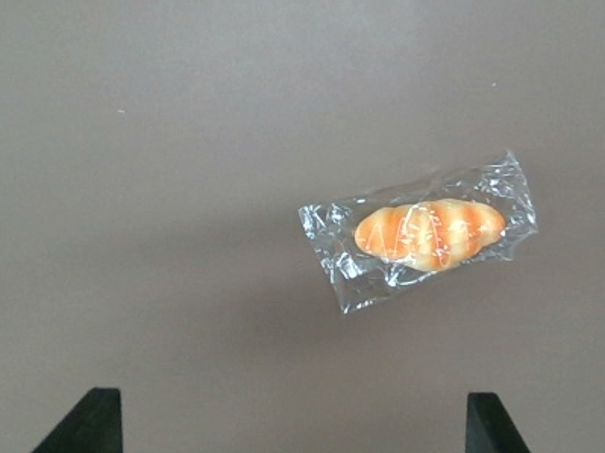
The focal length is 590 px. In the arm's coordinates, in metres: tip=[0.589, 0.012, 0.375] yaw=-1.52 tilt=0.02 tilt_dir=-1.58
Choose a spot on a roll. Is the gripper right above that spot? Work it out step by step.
Roll: at (423, 234)
Spot straight below the gripper: (307, 169)
Gap right in the image ≈ 0.102 m
Gap up in the image ≈ -0.055 m
Image right, in the arm's axes = (cos(yaw), sin(yaw)) = (cos(-1.52), sin(-1.52)) = (0.051, -0.999)
Image up, in the arm's axes = (-sin(yaw), cos(yaw)) = (0.999, 0.051)
Move = gap right × image right + gap up × image up = 0.102 × (0.051, -0.999) + (-0.055) × (0.999, 0.051) = (-0.050, -0.105) m
Target = tip + move = (0.589, 0.012) + (-0.050, -0.105) = (0.539, -0.093) m
Distance to move = √((-0.050)² + (-0.105)²) = 0.116 m
Lined up (within 0.02 m)? 0.116 ≥ 0.02, so no
